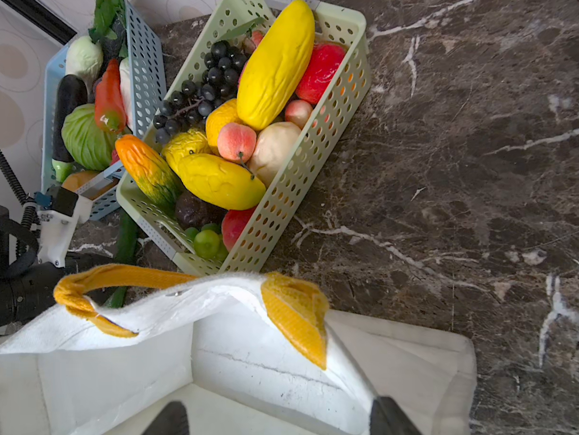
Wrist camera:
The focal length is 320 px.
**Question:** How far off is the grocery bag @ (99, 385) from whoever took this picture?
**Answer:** Roughly 26.2 centimetres from the viewpoint.

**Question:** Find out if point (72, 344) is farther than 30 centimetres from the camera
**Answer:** no

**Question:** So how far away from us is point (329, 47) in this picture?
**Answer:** About 35.1 centimetres from the camera.

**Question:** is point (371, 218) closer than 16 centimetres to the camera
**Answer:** no

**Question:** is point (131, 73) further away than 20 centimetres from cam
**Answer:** yes

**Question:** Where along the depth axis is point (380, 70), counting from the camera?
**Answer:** 38.6 centimetres, roughly.

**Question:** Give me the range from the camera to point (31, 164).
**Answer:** Estimated at 67.0 centimetres.

